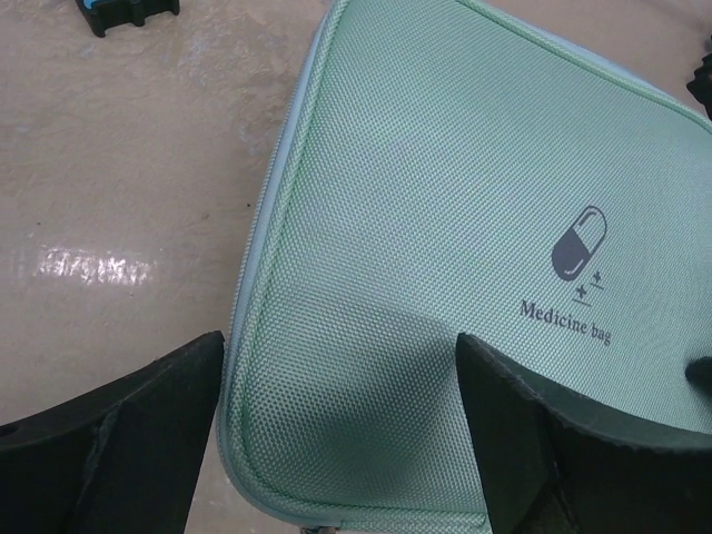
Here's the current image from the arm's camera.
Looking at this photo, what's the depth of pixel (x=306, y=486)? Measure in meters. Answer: 0.129
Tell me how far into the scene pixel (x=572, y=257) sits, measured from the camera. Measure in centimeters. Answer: 18.1
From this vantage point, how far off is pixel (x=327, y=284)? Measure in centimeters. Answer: 14.1
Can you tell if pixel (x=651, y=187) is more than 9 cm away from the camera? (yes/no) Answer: yes
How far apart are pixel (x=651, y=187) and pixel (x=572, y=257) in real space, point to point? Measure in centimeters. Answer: 6.7
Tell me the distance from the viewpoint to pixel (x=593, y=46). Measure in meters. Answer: 0.355
